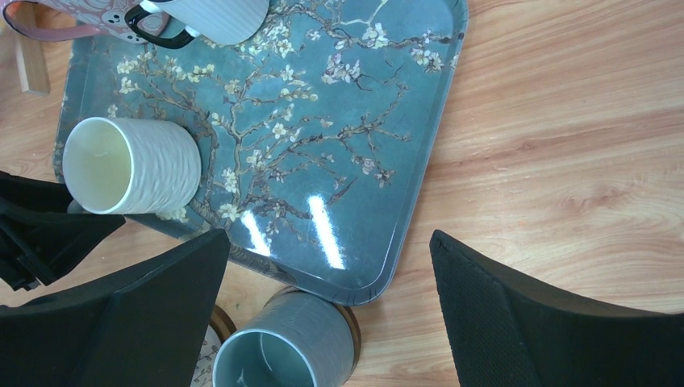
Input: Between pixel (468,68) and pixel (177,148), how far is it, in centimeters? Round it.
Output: Somewhere around 29 centimeters.
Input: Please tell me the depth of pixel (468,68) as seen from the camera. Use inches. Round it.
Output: The camera is 12 inches from pixel (468,68).
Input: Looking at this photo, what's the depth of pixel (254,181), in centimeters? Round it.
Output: 36 centimeters or so.
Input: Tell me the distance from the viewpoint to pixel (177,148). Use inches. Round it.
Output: Estimated at 14 inches.
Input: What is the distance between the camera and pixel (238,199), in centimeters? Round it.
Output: Roughly 37 centimeters.
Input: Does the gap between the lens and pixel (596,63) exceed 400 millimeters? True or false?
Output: false
